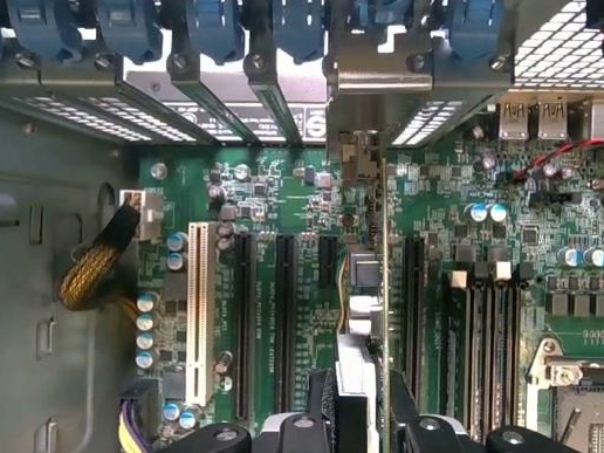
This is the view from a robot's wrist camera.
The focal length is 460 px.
- Estimate the distance from the camera to point <163, 69>. [centimetres] Leave out the unit.
= 12.5
- Estimate the distance from the camera to point <139, 392>. [centimetres] Leave out the unit.
= 22.0
- Estimate the distance from the camera to point <141, 320>. [centimetres] Leave out the unit.
= 22.6
- Estimate the distance from the camera to point <5, 52>. [centimetres] Leave out the unit.
= 12.0
- Estimate the distance from the camera to point <81, 179>. [centimetres] Leave out the unit.
= 19.6
